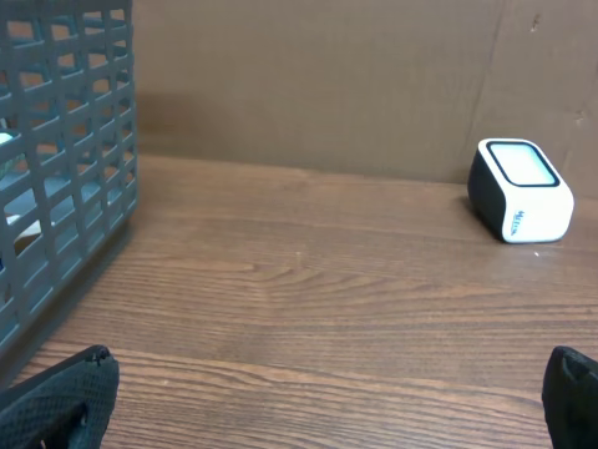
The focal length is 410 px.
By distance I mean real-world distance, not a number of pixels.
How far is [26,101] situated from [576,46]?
595 mm

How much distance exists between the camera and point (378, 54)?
54.5 cm

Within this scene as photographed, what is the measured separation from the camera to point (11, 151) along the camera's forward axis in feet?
0.762

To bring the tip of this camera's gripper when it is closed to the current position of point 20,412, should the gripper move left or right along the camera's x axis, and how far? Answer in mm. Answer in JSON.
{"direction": "left", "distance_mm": 51}

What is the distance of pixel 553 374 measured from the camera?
82mm

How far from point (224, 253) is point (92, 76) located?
199mm

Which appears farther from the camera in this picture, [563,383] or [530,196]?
[530,196]

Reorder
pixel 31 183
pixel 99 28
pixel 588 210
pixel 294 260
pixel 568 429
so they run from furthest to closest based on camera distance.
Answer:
1. pixel 588 210
2. pixel 294 260
3. pixel 99 28
4. pixel 31 183
5. pixel 568 429

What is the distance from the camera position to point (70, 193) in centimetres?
29.7

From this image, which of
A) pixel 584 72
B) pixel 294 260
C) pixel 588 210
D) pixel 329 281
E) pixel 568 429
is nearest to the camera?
pixel 568 429

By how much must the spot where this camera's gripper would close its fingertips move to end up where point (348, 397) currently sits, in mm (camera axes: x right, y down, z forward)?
(29, 87, 185)

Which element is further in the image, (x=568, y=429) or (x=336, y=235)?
(x=336, y=235)

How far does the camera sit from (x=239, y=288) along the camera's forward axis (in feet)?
1.238

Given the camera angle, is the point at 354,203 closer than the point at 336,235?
No

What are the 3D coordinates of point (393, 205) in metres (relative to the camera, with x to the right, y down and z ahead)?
(0.127, -0.026, 0.539)

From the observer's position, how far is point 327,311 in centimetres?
35.6

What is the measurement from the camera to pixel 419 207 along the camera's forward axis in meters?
0.534

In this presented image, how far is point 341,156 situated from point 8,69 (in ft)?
1.525

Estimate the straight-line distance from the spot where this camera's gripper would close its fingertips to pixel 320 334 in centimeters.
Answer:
24.2

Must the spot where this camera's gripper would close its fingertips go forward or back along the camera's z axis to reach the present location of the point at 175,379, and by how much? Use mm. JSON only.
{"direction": "forward", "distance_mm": 195}

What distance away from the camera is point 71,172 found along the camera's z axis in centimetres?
29.3

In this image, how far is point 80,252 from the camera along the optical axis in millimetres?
329

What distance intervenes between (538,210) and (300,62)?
0.366 metres

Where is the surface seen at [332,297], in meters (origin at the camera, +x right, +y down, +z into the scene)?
(0.031, 0.067, 0.371)

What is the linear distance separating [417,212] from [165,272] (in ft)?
1.042

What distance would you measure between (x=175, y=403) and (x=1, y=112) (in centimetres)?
19.9

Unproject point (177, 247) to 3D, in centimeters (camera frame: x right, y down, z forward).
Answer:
(-12.6, 2.4, 43.3)
